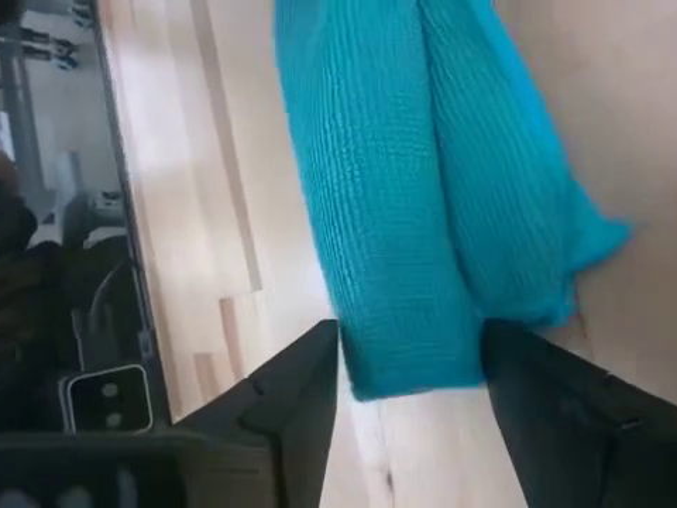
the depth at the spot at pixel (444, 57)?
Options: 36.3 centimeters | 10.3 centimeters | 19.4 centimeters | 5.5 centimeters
10.3 centimeters

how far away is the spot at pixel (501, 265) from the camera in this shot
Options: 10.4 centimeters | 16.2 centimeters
10.4 centimeters

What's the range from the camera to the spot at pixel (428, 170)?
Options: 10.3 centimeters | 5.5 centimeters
10.3 centimeters

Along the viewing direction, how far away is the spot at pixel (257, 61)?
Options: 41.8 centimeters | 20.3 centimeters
20.3 centimeters

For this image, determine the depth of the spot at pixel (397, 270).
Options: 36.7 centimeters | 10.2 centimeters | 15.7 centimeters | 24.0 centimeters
10.2 centimeters

